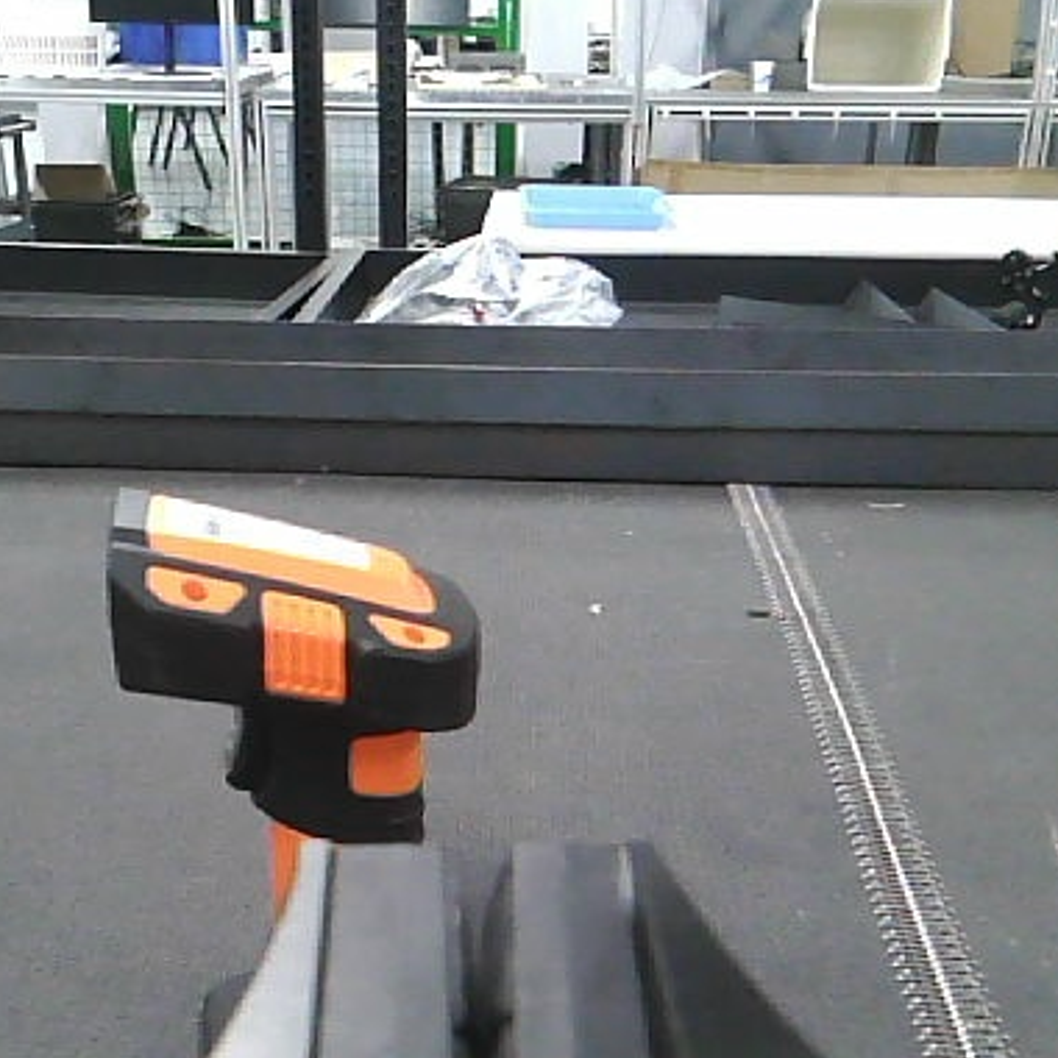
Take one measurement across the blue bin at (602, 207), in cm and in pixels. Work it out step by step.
Real span ≈ 24.1 cm
Endpoints: (524, 204), (668, 210)
Span in the image = √((668 - 524)² + (210 - 204)²) = 144 px
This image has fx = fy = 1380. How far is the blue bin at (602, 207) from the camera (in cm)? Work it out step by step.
Distance from the camera = focal length · real span / span in the image = 1380 · 24.1 / 144 = 231.0 cm
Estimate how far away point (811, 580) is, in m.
0.787
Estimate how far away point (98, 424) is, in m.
0.953
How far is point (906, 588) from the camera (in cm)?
77.9
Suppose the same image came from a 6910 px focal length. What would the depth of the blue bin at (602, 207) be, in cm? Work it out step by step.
Distance from the camera = focal length · real span / span in the image = 6910 · 24.1 / 144 = 1156.5 cm
